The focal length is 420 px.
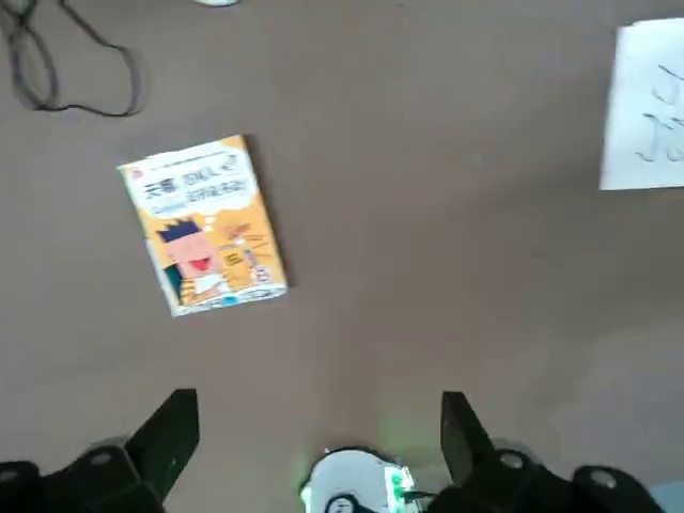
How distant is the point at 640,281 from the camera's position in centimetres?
64.2

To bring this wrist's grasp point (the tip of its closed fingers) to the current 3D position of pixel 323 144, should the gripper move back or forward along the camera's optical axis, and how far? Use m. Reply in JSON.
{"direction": "forward", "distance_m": 0.426}

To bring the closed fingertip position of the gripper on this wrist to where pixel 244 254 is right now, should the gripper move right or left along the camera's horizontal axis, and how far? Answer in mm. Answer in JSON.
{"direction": "left", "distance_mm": 138}

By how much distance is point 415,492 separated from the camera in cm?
76.4

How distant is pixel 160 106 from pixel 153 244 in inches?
7.64

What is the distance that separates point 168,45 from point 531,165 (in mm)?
524

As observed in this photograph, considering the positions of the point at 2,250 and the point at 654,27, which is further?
the point at 2,250

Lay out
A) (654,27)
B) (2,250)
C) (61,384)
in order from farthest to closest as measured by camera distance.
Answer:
1. (61,384)
2. (2,250)
3. (654,27)

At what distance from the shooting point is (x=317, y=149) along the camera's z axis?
1.918 feet

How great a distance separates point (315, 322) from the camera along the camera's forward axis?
0.669 metres

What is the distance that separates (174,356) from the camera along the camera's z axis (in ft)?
2.266

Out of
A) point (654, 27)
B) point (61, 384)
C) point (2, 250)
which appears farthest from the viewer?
point (61, 384)

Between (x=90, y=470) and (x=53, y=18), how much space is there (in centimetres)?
66.2

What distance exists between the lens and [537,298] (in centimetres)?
65.3

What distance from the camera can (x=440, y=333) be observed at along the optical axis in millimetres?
673

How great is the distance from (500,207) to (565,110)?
15.5 cm

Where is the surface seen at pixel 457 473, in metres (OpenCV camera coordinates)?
(0.033, 0.061, 0.119)

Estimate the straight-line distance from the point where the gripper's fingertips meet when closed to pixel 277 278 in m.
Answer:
0.473

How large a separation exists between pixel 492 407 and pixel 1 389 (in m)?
0.853

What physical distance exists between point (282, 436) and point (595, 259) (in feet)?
1.964

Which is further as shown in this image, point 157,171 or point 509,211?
point 509,211

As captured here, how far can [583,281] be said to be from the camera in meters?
0.643

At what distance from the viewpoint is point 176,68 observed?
55.5 centimetres

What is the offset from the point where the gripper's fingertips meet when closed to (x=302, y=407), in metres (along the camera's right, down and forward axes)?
(-0.063, 0.202, 0.564)

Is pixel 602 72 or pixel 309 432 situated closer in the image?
pixel 602 72

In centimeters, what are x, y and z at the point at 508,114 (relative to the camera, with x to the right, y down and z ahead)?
(22.6, -20.3, 56.8)

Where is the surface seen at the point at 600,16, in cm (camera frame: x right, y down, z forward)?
(33.0, -31.7, 52.9)
